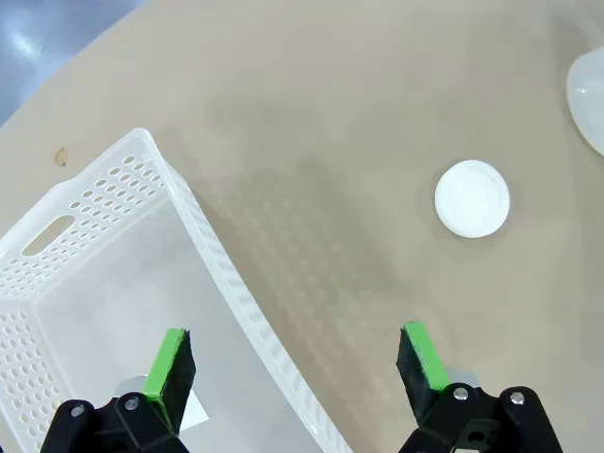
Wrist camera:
Say the depth of the small white round cap at 473,198.
Answer: 243 millimetres
Determine the distance from the small white round cap at 473,198 to the point at 323,216.
Answer: 107 millimetres
From the camera, how far is the point at 490,100?
Answer: 256 millimetres
distance camera the point at 198,65
Answer: 279 millimetres
